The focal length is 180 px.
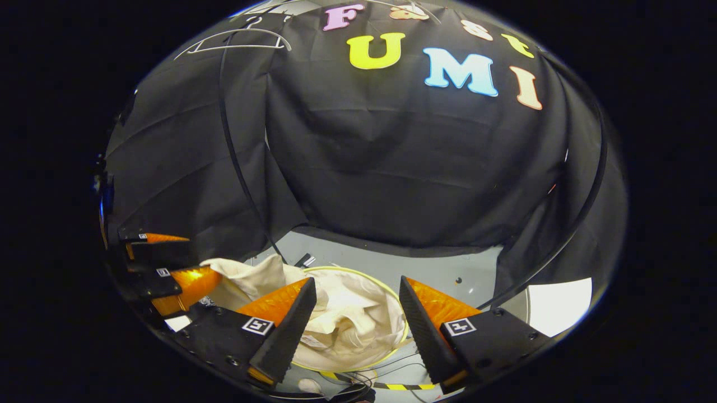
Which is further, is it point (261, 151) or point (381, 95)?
point (261, 151)

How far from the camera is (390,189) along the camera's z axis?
87.7cm

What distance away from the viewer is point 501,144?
0.58 meters

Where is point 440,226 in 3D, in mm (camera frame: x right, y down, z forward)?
(448, 138, 934)

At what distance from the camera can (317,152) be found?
2.838 feet

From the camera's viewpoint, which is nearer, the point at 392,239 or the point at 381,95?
the point at 381,95

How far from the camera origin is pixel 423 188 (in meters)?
0.83

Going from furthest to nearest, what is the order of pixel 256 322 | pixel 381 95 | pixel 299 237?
pixel 299 237 > pixel 381 95 > pixel 256 322

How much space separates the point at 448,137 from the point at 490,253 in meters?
0.86

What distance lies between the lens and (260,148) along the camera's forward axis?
886mm

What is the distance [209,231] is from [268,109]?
2.754 ft

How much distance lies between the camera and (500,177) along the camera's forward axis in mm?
670

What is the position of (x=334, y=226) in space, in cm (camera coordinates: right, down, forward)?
(-16.9, 16.0, 114.8)

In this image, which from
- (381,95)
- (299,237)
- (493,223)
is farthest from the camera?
(299,237)

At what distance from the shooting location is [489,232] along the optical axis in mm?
866

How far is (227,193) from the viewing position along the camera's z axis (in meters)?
0.78

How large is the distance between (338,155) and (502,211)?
3.120 ft

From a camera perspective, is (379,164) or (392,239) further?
(392,239)

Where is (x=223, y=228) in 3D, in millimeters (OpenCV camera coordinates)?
(-787, 152, 801)

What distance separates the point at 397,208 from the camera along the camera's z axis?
0.93 meters

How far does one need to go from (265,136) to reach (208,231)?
2.320 ft

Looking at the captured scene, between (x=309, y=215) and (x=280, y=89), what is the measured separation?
0.91 metres

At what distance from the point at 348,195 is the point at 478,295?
972mm
